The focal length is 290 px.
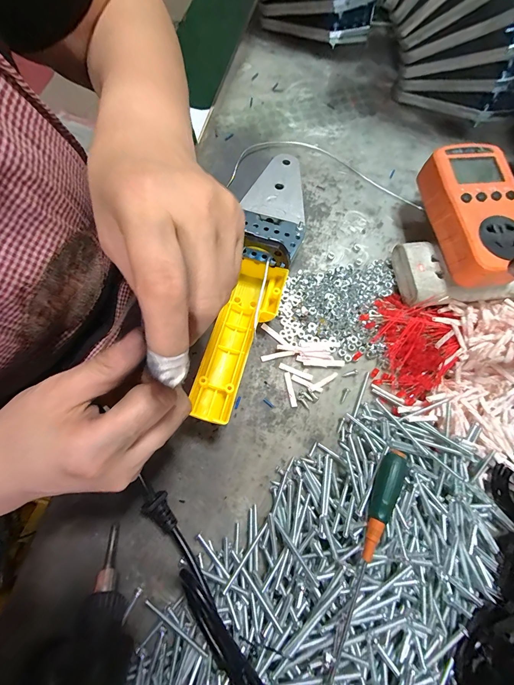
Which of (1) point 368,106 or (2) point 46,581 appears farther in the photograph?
(1) point 368,106

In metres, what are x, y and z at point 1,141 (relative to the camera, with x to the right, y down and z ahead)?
(-0.150, -0.118, 0.172)

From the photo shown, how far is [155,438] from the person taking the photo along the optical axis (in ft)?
0.522

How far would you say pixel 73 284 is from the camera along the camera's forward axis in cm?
26.4

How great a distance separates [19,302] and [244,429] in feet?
0.641

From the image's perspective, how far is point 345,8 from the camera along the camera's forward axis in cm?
31.9

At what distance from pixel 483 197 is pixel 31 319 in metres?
0.385

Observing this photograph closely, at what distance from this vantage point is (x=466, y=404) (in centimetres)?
25.4

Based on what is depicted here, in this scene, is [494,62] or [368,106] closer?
[494,62]

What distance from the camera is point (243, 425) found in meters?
0.253

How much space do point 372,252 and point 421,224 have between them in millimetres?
64

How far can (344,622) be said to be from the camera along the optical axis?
0.188 meters

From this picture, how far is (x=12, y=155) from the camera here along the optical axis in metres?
0.178

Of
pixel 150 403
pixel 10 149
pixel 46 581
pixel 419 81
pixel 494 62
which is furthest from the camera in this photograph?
pixel 419 81

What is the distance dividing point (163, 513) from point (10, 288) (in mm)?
193

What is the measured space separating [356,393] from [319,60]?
400mm

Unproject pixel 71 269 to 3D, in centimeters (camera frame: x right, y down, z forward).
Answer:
(-16.1, -6.3, 25.4)

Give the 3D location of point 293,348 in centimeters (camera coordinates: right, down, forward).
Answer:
(3.3, 0.6, 26.8)

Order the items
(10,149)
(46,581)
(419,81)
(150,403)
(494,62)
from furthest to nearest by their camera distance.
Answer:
1. (419,81)
2. (494,62)
3. (46,581)
4. (10,149)
5. (150,403)

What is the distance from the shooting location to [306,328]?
274mm

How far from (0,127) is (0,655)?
348mm

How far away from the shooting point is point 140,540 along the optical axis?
230 mm
